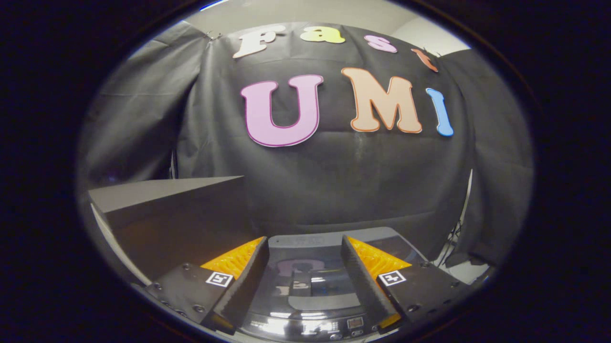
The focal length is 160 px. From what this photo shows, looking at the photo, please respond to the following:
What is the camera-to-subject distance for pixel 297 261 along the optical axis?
30.7cm

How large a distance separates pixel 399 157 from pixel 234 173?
578 mm

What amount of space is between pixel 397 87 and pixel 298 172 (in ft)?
1.771

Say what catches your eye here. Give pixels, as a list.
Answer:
- washing machine [305, 305]
- big grey box [181, 214]
- thin stand leg [451, 238]
- control strip [329, 328]

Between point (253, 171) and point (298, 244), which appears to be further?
point (253, 171)

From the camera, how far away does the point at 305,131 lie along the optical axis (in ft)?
1.541

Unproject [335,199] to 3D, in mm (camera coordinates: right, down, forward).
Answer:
(87, 81, 503)

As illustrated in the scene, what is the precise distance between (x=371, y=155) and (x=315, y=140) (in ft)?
0.620

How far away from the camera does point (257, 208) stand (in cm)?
50.7

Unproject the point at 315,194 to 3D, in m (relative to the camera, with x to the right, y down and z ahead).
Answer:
(0.021, 0.060, 0.500)

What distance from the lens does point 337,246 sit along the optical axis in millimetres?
334

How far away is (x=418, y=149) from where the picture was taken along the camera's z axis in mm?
478

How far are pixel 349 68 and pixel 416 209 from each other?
26.52 inches

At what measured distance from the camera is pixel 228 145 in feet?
1.566

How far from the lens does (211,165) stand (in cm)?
48.3

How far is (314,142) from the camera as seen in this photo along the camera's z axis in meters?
0.475
